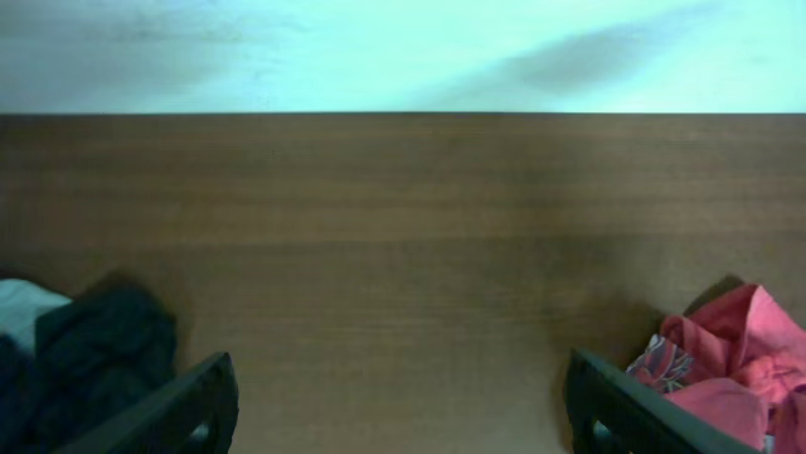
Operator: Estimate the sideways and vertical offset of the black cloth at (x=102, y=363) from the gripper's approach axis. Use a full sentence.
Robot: To center the black cloth at (x=102, y=363) on the tool axis, the gripper moves 10.6 inches to the left and 7.7 inches down.
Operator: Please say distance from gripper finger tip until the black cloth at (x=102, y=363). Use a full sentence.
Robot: The straight-line distance between the gripper tips and the black cloth at (x=102, y=363) is 15.3 inches.
